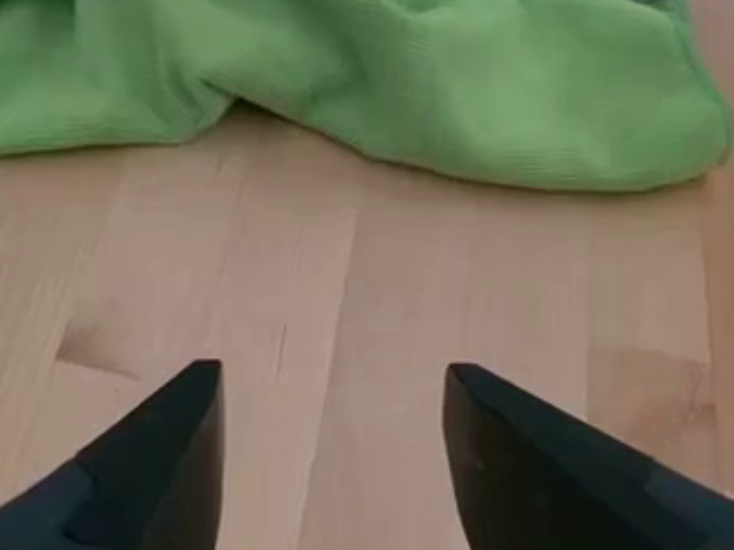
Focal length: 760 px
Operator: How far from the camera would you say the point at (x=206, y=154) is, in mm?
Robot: I'd say 292 millimeters.
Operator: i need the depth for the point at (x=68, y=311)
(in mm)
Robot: Estimated at 248 millimeters.
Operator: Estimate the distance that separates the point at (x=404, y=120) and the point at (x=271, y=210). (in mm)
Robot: approx 69 millimeters
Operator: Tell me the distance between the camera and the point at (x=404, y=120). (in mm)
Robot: The depth is 312 millimeters.
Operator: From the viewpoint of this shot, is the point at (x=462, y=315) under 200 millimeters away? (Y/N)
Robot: N
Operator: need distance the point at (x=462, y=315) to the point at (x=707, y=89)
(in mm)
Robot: Looks like 163 millimeters.
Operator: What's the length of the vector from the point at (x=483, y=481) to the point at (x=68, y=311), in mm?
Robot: They're about 194 millimeters apart.
